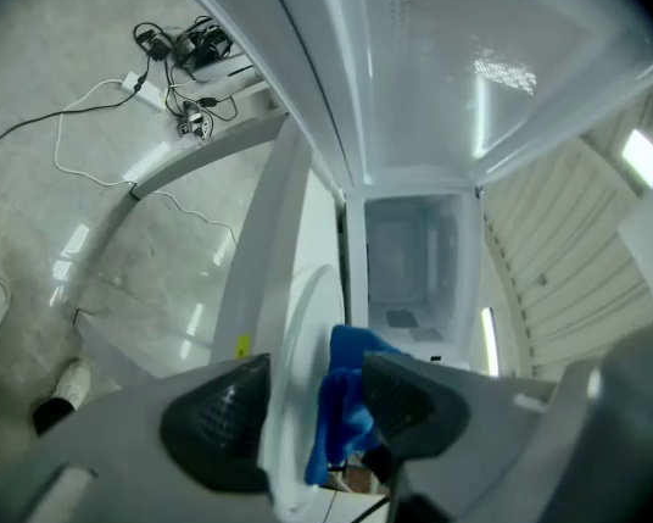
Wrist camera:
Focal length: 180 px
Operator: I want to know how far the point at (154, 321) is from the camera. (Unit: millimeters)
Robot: Looks like 520mm.
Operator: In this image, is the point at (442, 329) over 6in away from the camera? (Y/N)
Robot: Y.
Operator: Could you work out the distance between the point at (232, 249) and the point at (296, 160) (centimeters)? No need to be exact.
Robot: Straight line: 96cm.
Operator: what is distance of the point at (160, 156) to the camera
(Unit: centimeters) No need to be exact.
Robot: Roughly 53cm.
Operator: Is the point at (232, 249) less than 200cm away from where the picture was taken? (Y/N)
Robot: Y.
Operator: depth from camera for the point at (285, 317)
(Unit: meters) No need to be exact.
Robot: Around 0.12m.
